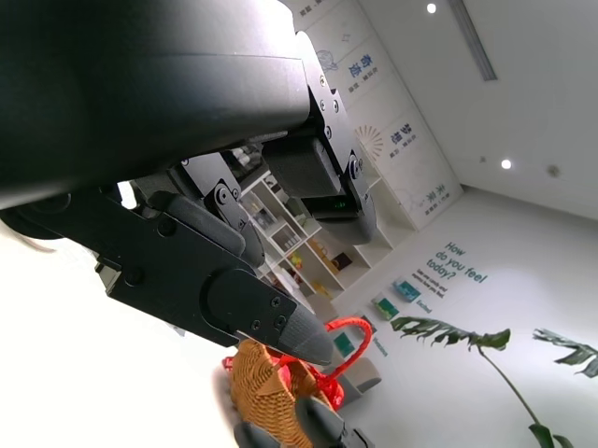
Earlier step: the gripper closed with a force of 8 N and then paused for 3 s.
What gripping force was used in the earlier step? 8 N
What's the camera's distance to the point at (247, 329)? Roughly 11 centimeters
Going by depth from the camera, is the basket seen at (267, 396) the nearer one relative to the point at (97, 232)? No
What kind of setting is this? It is an indoor room with white walls, ceiling lights and writing on the walls.
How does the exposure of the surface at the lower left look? Very bright, overexposed
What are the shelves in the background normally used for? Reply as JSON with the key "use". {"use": "storing and displaying items"}
